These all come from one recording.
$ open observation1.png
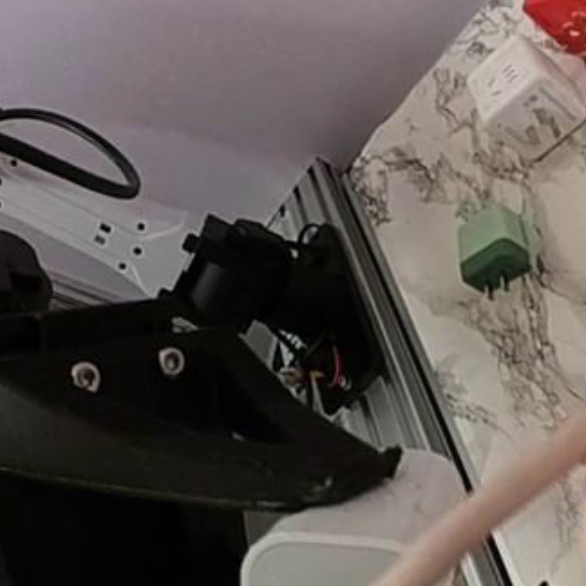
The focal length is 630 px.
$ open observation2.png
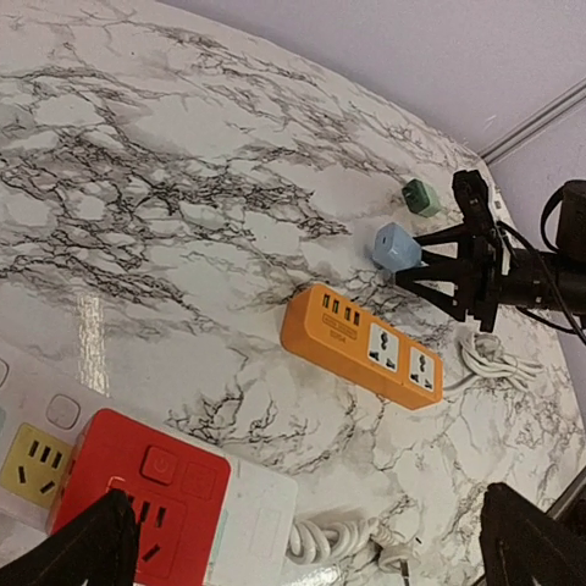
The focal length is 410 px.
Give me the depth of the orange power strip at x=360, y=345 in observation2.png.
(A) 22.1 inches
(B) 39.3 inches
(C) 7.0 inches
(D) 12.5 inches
(D) 12.5 inches
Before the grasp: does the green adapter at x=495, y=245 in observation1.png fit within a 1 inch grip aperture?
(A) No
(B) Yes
(A) No
